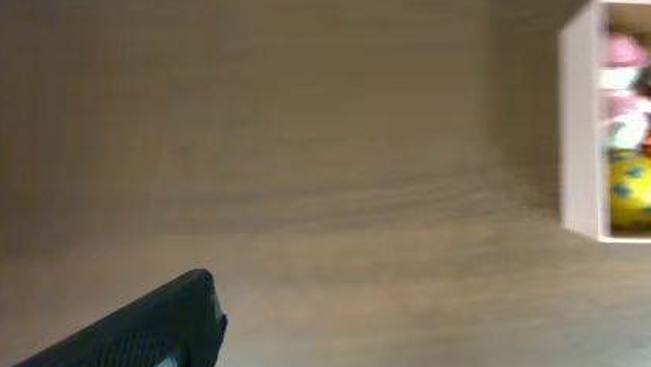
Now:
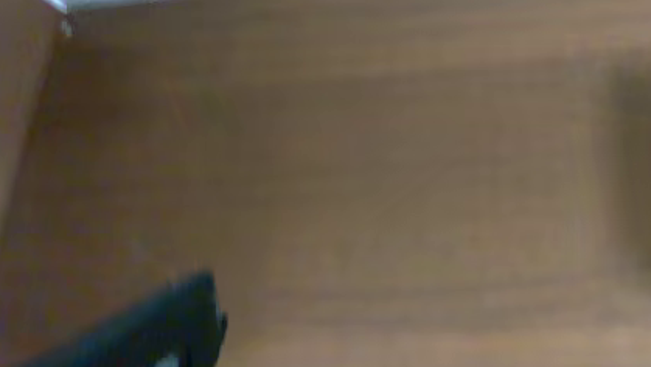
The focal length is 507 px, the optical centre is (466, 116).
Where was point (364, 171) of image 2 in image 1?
[207, 67]
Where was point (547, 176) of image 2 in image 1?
[413, 73]
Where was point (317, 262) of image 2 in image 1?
[157, 168]
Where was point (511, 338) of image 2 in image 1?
[374, 237]
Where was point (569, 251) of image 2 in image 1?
[434, 150]
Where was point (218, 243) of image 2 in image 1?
[30, 152]
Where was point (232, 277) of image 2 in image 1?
[53, 189]
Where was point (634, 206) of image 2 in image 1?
[501, 103]
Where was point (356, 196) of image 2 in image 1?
[199, 95]
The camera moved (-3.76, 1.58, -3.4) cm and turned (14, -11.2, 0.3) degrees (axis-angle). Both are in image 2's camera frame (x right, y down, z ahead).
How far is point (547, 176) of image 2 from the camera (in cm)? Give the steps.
In image 1: (413, 73)
Lens distortion: small
With the camera's turn undone = (413, 73) rotated by (-14, 11.2, -0.3) degrees = (513, 198)
Disparity in x = 513 - 547 = -34 px
Pixels from centre = 513 - 466 = 47 px
Depth = (focal length * move right - pixels from centre * move ahead) / disparity = (507 * (-3.76) - 47 * (-3.4)) / (-34) = (-1906.32 - (-159.8)) / (-34) = -1746.52 / (-34) = 51.4 cm
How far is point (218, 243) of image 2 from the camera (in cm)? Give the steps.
In image 1: (30, 152)
Lens distortion: too large to triangulate
Depth by eye ~ 52.6 cm
